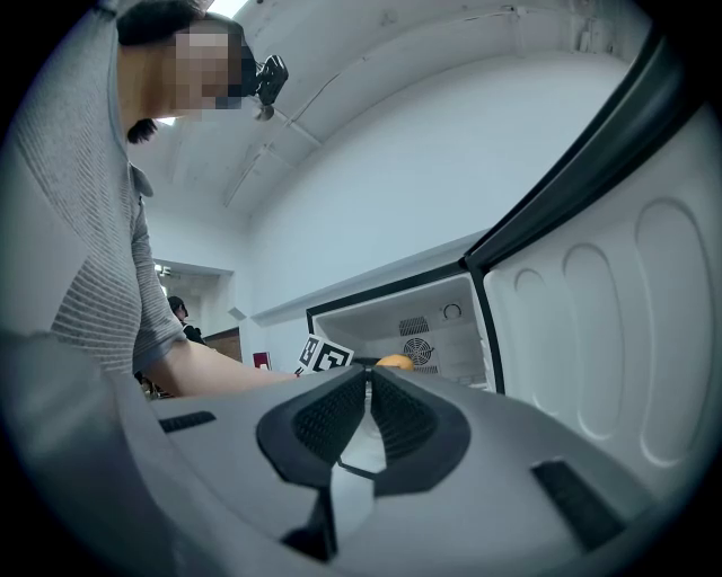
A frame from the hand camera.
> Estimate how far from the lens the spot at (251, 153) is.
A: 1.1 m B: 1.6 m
B
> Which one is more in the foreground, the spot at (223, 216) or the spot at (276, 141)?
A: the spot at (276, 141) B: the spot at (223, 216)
A
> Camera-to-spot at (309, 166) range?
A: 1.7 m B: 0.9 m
A
